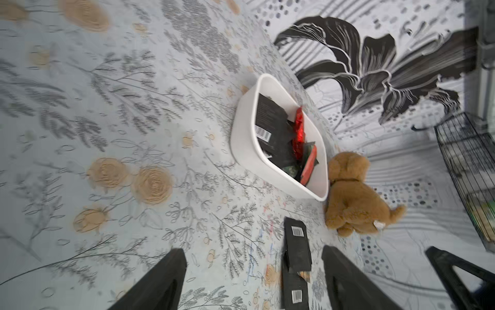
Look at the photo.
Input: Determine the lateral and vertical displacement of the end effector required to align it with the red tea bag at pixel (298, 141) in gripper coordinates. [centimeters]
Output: Move 9.3 cm right and 4.0 cm down.
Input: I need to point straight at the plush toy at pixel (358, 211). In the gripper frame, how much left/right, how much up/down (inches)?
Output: Move 10.6 in right and 8.7 in down.
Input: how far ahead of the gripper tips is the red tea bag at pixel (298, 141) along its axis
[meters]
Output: That'd be 0.249 m.
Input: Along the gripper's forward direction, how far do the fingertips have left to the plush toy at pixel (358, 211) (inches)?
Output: 10.5 in ahead.
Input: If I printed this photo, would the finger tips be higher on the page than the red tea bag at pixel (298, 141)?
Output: No.
